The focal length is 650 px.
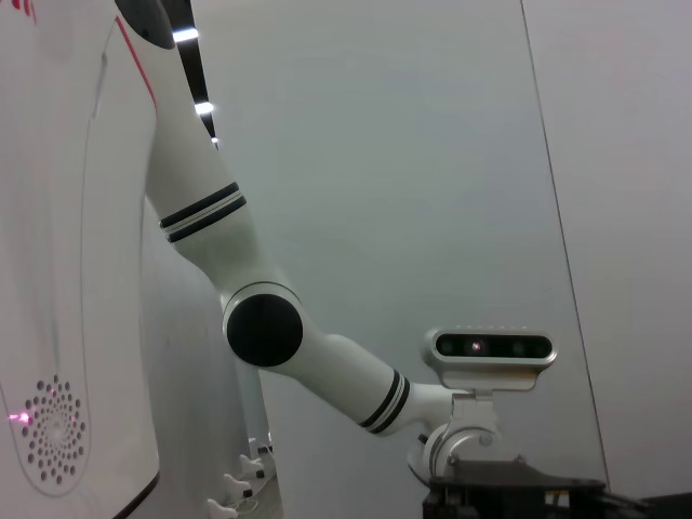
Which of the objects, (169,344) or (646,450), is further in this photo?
(169,344)

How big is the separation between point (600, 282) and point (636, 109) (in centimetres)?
20.8

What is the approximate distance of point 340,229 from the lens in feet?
2.67

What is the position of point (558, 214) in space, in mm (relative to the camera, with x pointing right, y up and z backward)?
(246, 56, -789)

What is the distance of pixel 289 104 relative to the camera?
81.6 cm

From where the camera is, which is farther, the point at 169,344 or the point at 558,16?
the point at 169,344

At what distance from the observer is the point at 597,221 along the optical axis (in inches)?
30.89

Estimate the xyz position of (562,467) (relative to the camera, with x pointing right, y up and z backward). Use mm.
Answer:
(251, -248, -792)

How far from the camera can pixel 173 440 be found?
5.000 ft

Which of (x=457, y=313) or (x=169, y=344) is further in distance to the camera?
(x=169, y=344)

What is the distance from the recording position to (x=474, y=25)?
794 mm

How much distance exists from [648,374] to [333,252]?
40.2 centimetres

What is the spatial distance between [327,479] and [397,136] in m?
0.43

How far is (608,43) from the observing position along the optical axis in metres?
0.78

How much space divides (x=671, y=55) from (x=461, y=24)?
24.8 centimetres

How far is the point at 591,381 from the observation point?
789 mm

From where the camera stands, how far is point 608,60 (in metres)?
0.78

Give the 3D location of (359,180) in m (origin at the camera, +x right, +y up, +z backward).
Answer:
(0.008, 0.101, -0.810)

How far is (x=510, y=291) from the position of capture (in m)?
0.80

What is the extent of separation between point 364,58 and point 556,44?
0.749ft

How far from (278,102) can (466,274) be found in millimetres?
316
